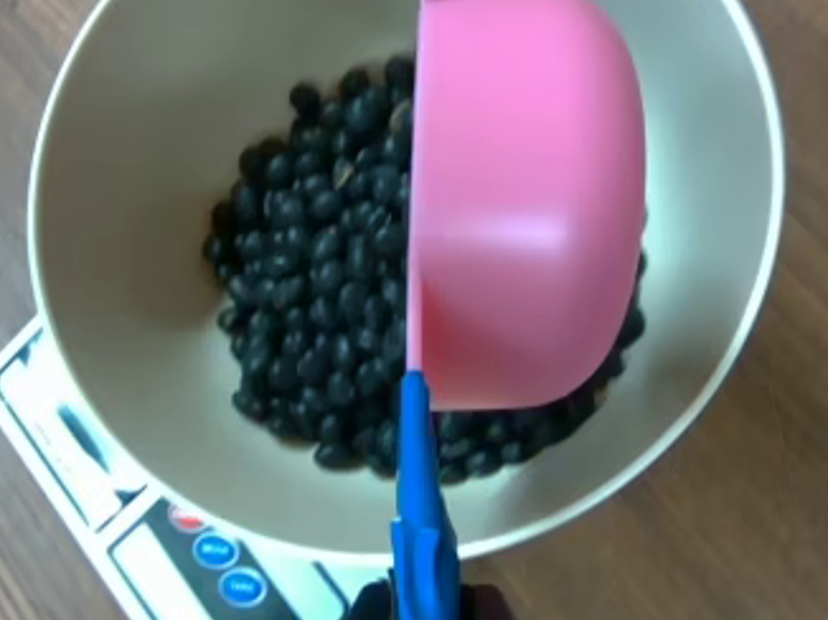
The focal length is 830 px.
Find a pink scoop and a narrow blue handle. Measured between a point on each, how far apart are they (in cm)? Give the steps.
Pink scoop: at (527, 156), depth: about 12.2 cm
Narrow blue handle: at (425, 537), depth: about 8.0 cm
Gap in the image plane: about 4.8 cm
Depth gap = 12.2 - 8.0 = 4.2 cm
Distance = sqrt(gap in the image plane^2 + depth gap^2) = sqrt(4.8^2 + 4.2^2) = 6.4 cm
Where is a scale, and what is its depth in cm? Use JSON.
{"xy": [232, 606], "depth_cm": 25.0}
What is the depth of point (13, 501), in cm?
28.9
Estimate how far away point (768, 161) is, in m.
0.17
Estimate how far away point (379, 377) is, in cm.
21.3
